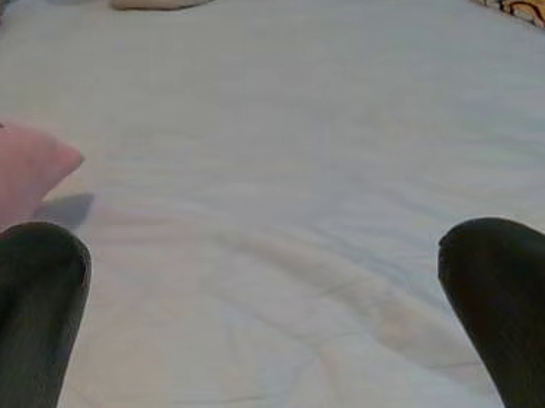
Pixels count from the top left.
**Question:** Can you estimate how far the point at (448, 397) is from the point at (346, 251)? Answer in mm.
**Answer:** 132 millimeters.

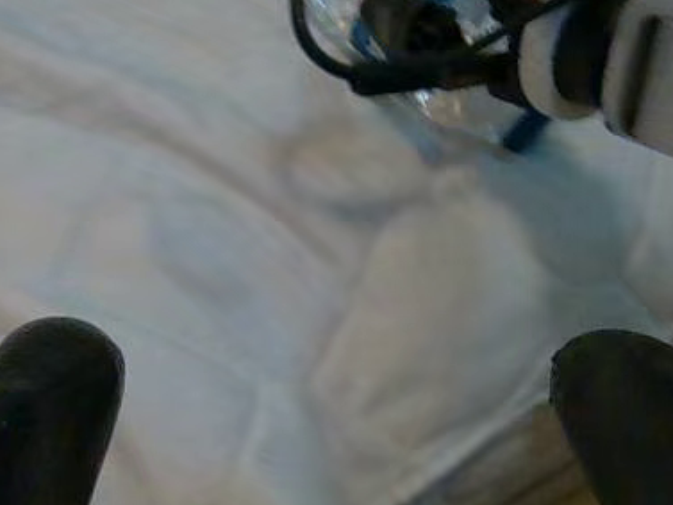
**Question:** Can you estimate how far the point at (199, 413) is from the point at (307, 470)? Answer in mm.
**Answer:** 50 millimeters.

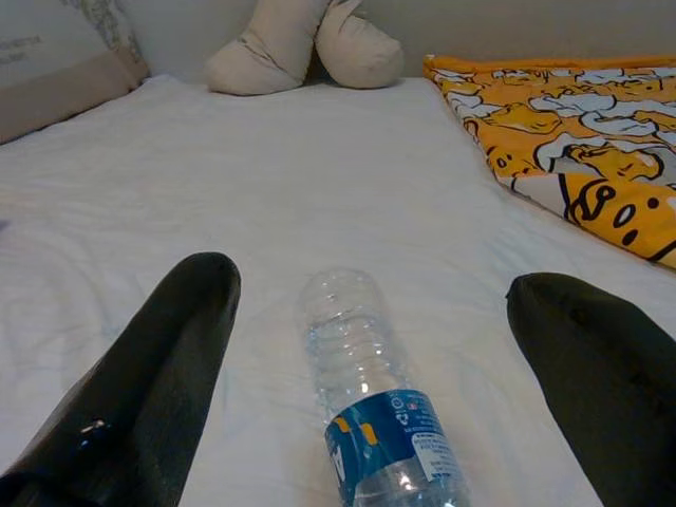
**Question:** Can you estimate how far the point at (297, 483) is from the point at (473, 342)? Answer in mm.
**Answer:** 156 millimeters.

